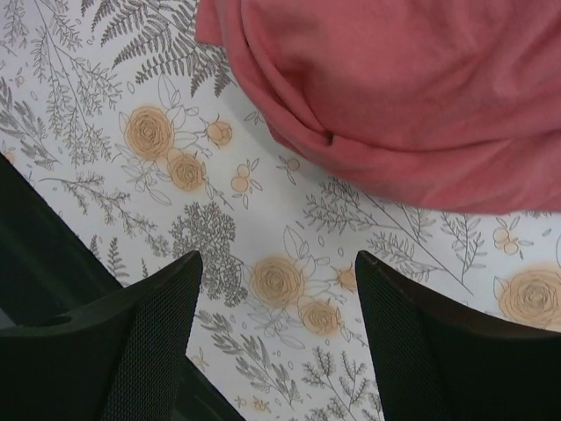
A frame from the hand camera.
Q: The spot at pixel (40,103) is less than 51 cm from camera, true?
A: Yes
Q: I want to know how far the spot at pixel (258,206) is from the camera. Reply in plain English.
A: Looking through the camera, the spot at pixel (258,206) is about 24.9 cm away.
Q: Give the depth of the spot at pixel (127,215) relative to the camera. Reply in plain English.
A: The range from the camera to the spot at pixel (127,215) is 27.6 cm.
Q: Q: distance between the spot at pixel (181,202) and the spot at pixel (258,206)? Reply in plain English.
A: The distance from the spot at pixel (181,202) to the spot at pixel (258,206) is 6.1 cm.
